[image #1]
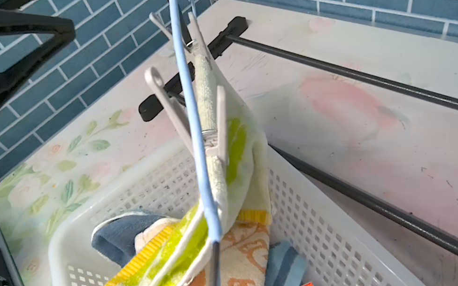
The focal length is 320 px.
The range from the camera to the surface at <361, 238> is 11.0 inches.
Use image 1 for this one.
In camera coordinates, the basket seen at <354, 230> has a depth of 11.2 inches.
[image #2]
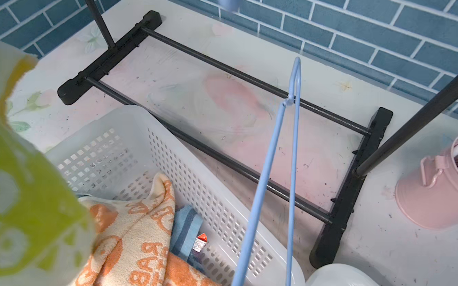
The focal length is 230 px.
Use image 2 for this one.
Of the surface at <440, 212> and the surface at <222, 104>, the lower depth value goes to the surface at <440, 212>.
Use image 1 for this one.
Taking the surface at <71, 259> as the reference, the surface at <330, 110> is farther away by 6.5 inches.
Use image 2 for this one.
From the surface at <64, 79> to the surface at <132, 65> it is 6.2 inches.
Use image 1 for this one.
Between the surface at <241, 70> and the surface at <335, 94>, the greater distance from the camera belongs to the surface at <241, 70>.
